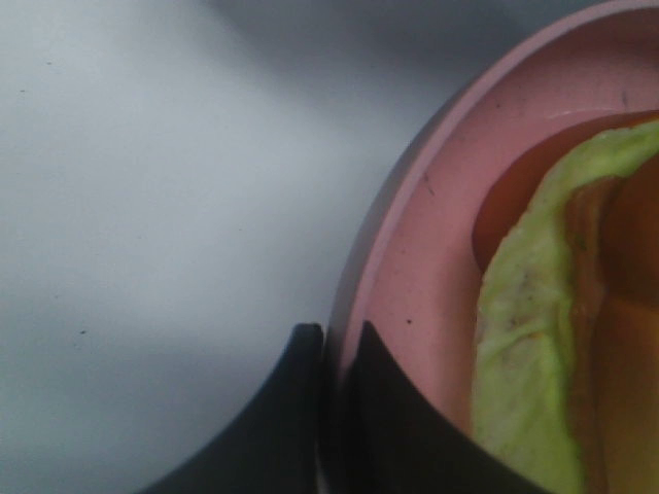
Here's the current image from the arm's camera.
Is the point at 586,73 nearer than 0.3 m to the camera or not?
yes

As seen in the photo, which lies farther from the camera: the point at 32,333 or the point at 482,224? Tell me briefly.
The point at 32,333, by depth.

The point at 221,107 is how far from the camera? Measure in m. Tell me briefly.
About 0.248 m from the camera.

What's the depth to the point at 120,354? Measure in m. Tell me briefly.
0.236 m from the camera.

